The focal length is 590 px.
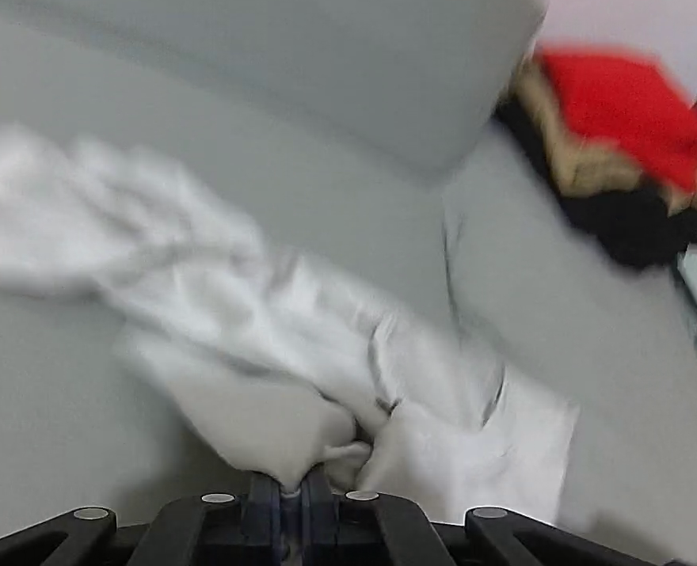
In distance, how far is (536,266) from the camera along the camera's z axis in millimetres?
520

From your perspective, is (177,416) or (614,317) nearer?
(177,416)

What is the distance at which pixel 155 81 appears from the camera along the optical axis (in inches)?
16.79

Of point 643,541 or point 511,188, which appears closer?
point 643,541

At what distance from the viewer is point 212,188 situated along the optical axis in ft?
1.243

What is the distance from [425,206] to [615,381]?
0.808 ft

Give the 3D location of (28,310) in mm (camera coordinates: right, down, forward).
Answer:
(-141, 11, 233)

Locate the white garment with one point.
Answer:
(261, 319)

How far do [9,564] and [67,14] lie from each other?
484 mm

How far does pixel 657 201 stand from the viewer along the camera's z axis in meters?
0.582

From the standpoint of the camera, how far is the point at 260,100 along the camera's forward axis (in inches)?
20.08

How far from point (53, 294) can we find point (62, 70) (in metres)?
0.211

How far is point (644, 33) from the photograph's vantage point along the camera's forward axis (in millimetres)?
730

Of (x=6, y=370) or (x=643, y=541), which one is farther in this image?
(x=643, y=541)

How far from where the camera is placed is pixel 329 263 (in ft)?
1.325

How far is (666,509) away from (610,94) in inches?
16.81

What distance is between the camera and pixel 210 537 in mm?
90

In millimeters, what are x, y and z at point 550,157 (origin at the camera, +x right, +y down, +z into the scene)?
(214, -133, 583)
